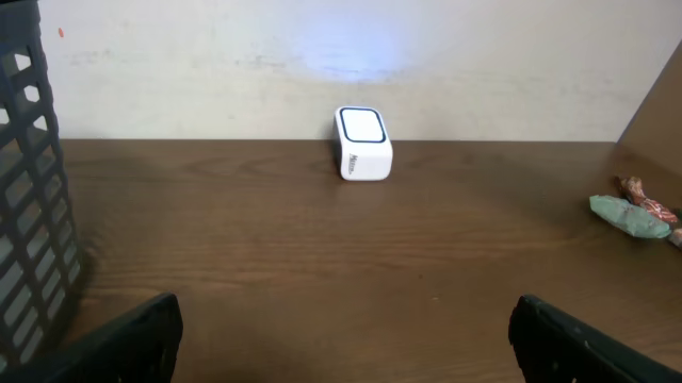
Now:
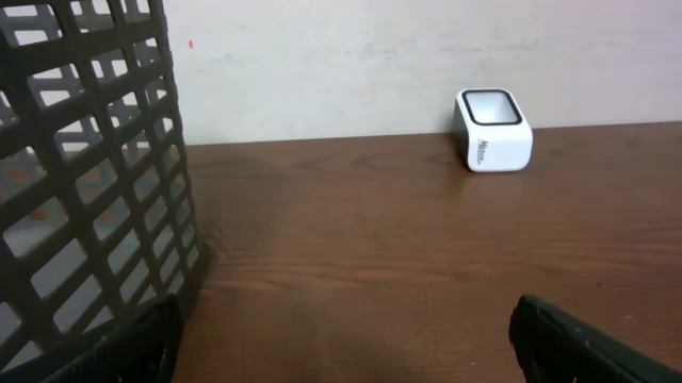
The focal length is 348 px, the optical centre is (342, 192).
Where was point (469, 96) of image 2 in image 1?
[345, 113]
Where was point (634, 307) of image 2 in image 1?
[440, 292]
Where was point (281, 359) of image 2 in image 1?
hidden
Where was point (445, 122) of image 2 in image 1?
[326, 131]
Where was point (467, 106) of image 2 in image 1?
[342, 123]
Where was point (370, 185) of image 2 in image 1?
[254, 191]
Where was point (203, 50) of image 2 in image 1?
[76, 41]
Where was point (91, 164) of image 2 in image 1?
out of view
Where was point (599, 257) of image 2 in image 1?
[425, 255]
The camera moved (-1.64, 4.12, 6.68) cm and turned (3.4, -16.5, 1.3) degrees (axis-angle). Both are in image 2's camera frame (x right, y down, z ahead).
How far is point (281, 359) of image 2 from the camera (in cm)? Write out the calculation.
Same point in image 1: hidden, so can't triangulate
Estimated depth ~ 26.5 cm
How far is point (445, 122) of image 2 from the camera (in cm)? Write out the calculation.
Same point in image 1: (326, 131)
Lens distortion: small
With the camera's turn undone = (326, 131) rotated by (-3.4, 16.5, -1.3) degrees = (426, 150)
Disparity in y = 150 - 122 = 28 px
Pixels from centre = 150 - 192 = -42 px
Depth = (focal length * move down - pixels from centre * move ahead) / disparity = (348 * 4.12 - (-42) * 6.68) / 28 = (1433.76 - (-280.56)) / 28 = 1714.32 / 28 = 61.2 cm
